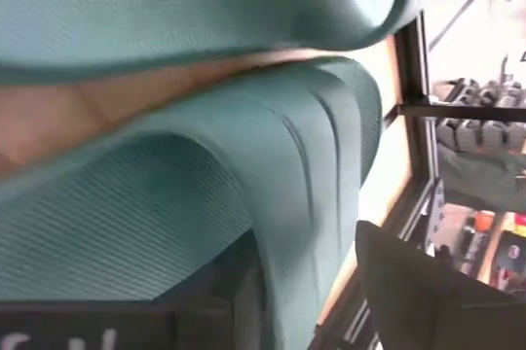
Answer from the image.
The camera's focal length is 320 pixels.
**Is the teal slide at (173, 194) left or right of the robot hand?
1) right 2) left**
2

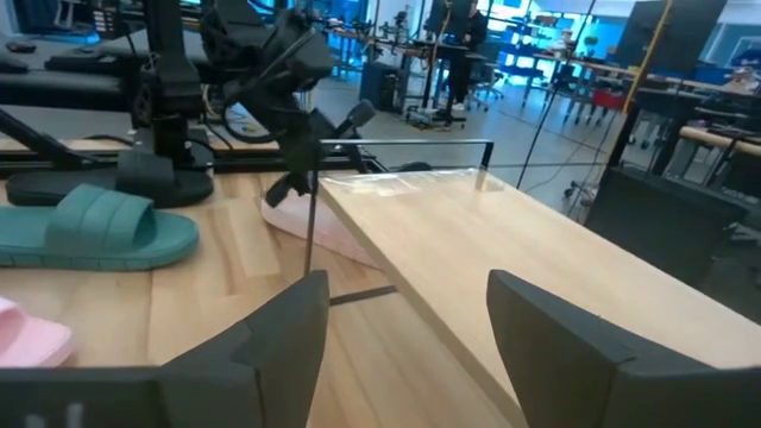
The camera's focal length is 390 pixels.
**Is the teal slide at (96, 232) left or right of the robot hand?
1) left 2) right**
1

